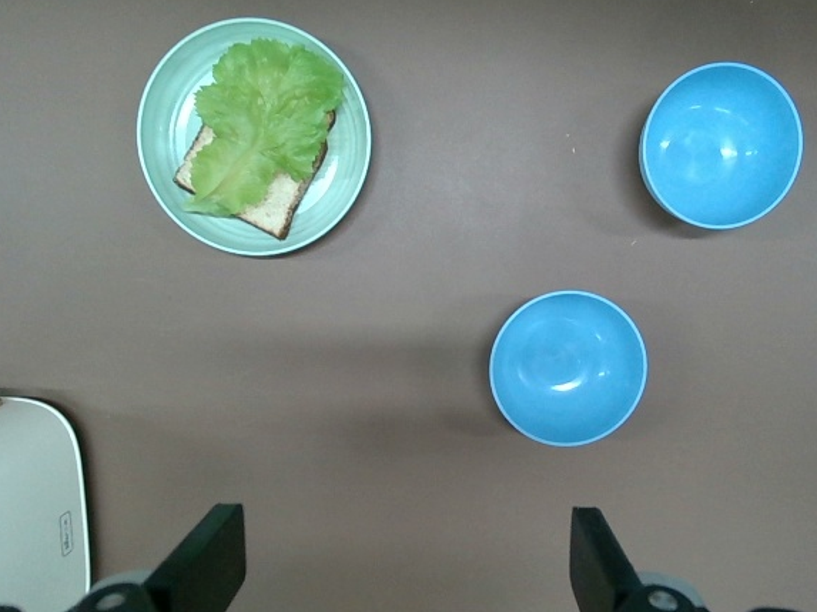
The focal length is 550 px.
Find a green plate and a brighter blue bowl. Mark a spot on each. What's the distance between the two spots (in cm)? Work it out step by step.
Green plate: pixel (166, 119), depth ≈ 48.1 cm
Brighter blue bowl: pixel (720, 140), depth ≈ 48.8 cm
Gap across the image ≈ 49.0 cm
Depth gap = 48.8 − 48.1 = 0.7 cm
Straight-line distance = √(gap across the image² + depth gap²) = √(49.0² + 0.7²) = 49.0 cm
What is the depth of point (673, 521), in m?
0.538
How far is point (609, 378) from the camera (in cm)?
49.7
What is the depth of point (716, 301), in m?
0.517
